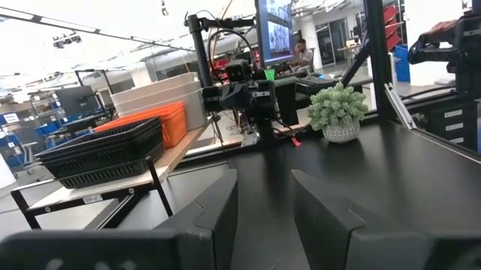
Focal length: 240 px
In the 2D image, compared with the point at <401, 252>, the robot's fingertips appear higher.
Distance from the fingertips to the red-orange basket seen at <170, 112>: 38.9 cm.
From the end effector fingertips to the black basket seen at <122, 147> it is 28.4 cm.
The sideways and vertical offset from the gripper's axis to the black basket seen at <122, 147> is 17.6 cm left and 7.2 cm down.
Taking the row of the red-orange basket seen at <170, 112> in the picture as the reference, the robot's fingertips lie below it.
